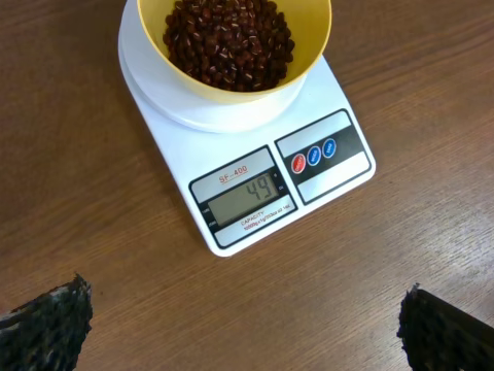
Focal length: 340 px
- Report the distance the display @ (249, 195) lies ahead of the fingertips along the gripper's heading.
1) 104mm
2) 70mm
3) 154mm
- 3) 154mm
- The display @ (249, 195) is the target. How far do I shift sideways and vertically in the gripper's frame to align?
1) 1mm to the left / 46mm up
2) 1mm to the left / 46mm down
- 2) 1mm to the left / 46mm down
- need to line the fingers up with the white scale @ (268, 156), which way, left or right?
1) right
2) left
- 1) right
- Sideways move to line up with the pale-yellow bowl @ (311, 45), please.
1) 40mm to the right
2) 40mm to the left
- 1) 40mm to the right
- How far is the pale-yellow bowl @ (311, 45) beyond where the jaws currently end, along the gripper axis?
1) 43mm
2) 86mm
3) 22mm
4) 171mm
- 4) 171mm
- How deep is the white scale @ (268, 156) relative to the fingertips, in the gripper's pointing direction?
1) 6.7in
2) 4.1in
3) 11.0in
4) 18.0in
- 1) 6.7in
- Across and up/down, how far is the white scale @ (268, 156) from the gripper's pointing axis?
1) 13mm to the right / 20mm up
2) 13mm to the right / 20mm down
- 2) 13mm to the right / 20mm down
